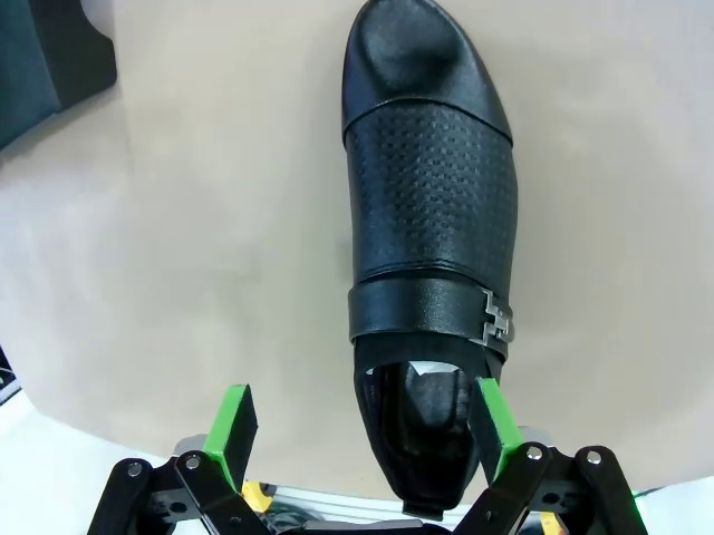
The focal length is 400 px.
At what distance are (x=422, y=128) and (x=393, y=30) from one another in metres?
0.053

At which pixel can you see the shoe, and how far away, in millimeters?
[430, 223], 167 millimeters

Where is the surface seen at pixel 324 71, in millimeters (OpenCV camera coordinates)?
(-19, -119, 215)

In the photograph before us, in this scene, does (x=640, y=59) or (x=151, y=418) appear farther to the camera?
(x=151, y=418)

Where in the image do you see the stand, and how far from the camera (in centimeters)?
(45,67), 18.3 centimeters

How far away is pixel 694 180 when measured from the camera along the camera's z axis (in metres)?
0.178

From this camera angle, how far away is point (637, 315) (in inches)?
8.62

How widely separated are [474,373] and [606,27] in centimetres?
19.9

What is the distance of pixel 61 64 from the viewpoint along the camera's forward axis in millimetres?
194

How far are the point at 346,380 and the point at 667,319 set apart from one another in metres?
0.235

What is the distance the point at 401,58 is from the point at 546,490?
0.590 ft

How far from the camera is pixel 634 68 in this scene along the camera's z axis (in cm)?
16.6

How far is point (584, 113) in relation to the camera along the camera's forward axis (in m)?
0.186

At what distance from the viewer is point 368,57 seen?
0.174 meters

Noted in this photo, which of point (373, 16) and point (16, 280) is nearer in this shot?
point (373, 16)

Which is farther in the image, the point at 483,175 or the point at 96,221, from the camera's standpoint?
the point at 96,221

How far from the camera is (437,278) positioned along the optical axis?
16.3 centimetres

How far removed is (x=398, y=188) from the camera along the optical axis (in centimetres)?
17.1

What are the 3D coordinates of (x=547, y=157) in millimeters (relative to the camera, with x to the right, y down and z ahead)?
(105, -66, 202)
